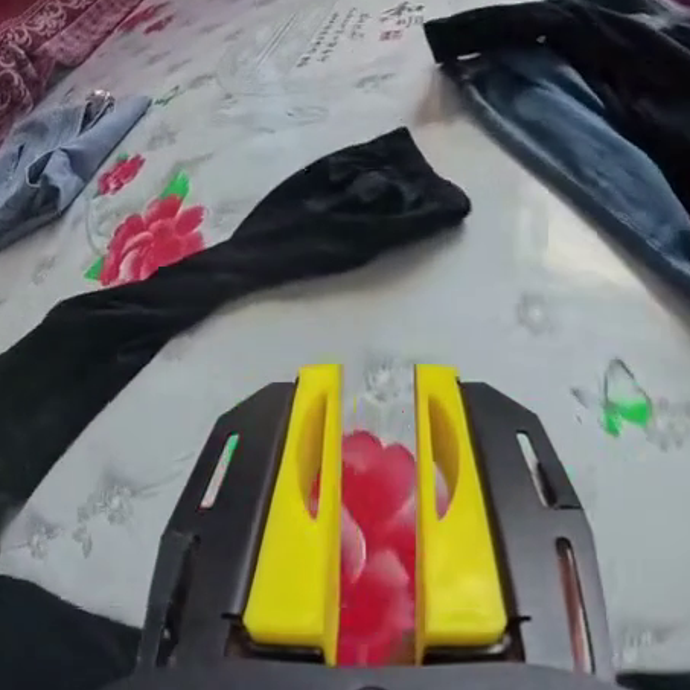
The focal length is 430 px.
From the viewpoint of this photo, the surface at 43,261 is 49.4cm away.
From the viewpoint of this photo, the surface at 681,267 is 24.8cm away.
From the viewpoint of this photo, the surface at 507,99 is 35.7cm away.
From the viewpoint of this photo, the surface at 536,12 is 31.4cm away.
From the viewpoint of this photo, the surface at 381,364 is 30.1cm away.
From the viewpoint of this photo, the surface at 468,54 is 37.2cm away.
